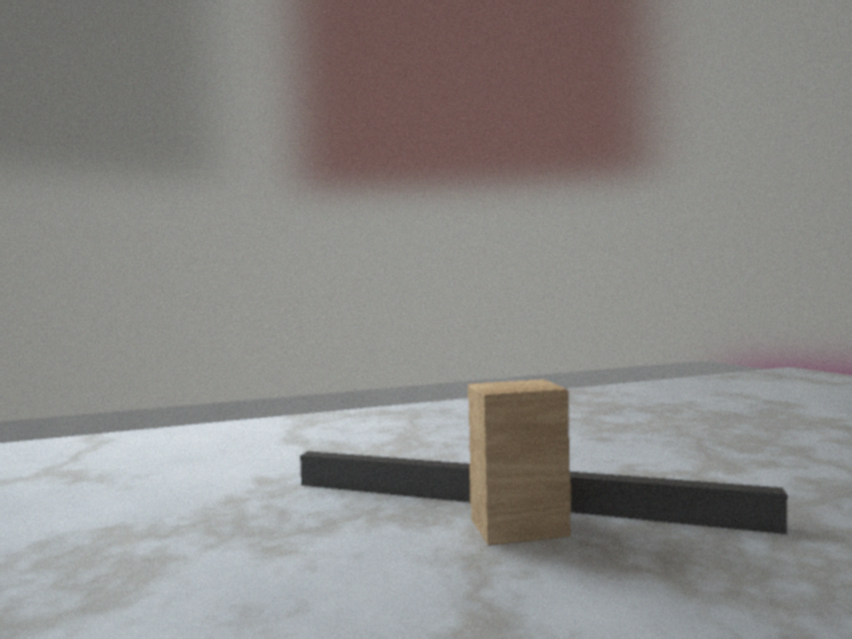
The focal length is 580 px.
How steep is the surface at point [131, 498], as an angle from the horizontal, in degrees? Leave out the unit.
0
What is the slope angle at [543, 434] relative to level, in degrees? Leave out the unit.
90
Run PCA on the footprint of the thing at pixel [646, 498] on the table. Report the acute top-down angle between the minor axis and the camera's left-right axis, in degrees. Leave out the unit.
71
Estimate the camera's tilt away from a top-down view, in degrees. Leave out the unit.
87
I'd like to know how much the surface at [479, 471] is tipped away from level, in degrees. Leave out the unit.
90
